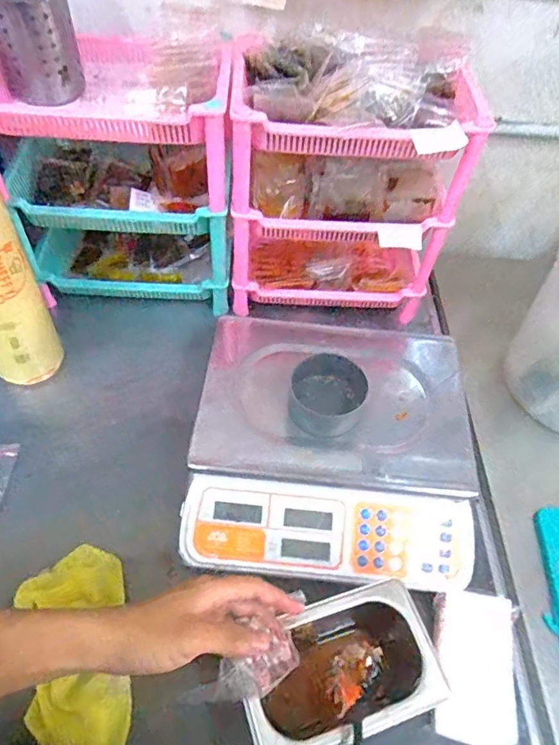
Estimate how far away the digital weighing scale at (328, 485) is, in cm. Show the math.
Opposite edges: (186, 459), (475, 459)
Actual size ≈ 35.2 cm
Apparent size = 475 - 186 = 289 px
Focal length ≈ 510 px
Distance = focal length · actual size / apparent size = 510 · 35.2 / 289 = 62.1 cm
